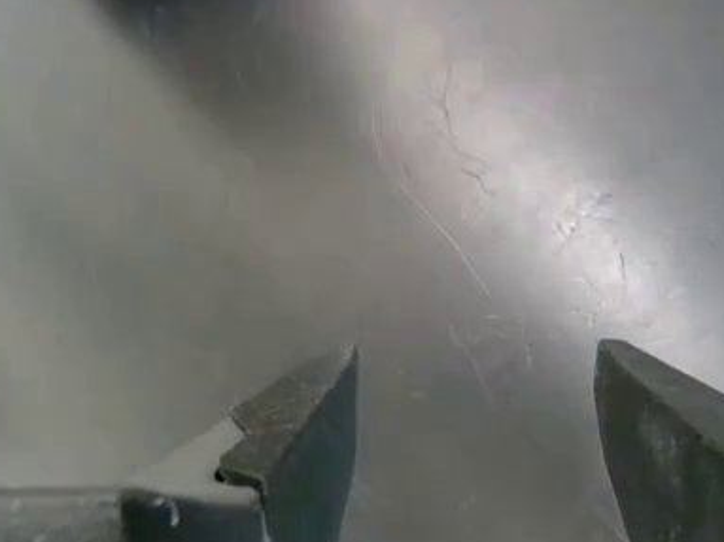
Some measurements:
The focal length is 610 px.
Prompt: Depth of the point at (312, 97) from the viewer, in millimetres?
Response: 320

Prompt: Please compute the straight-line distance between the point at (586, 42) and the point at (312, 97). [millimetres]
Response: 137

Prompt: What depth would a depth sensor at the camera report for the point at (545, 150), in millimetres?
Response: 276

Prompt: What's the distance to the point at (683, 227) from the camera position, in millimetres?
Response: 249

